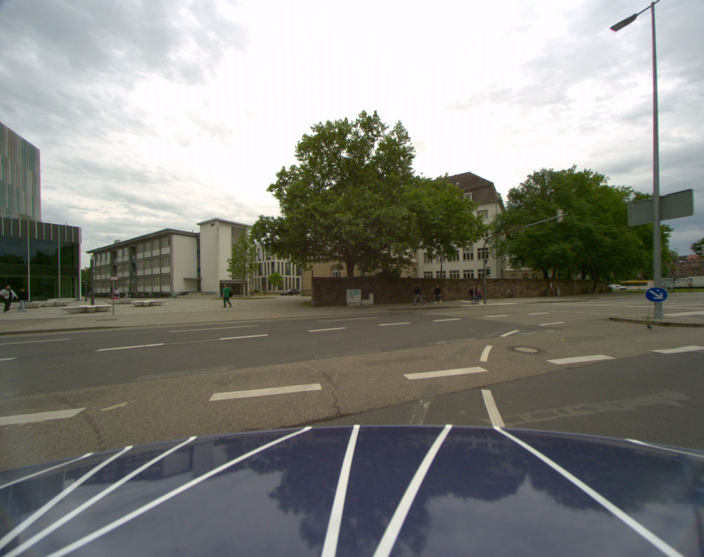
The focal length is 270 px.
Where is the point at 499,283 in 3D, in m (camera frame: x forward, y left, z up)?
(30.37, -16.59, -0.61)

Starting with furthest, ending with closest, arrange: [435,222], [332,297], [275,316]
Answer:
[332,297] > [435,222] > [275,316]

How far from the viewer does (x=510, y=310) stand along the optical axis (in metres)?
15.9

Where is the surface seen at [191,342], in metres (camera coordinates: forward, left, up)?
(8.98, 5.27, -2.10)

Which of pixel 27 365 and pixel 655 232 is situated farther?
pixel 655 232

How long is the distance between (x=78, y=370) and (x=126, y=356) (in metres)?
1.25

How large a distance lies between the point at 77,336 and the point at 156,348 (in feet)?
20.2

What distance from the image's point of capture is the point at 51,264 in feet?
117

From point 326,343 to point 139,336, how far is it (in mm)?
8060

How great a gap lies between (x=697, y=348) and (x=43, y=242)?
55504 millimetres

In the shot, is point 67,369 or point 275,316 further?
point 275,316

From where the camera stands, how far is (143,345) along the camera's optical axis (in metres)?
8.52

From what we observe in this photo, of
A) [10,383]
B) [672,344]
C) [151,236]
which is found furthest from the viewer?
[151,236]

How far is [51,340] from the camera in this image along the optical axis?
10.1 metres

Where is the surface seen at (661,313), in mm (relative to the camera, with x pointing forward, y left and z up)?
(11949, -13981, -1610)

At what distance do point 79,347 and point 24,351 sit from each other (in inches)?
49.3

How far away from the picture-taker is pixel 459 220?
2113 cm

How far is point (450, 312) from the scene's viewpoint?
1585cm

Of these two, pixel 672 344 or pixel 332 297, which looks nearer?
pixel 672 344

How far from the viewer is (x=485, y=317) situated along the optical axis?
1275 centimetres

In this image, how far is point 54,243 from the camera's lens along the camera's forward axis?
118 ft

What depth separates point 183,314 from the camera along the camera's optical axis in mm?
17638

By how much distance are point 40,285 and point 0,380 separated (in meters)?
43.6
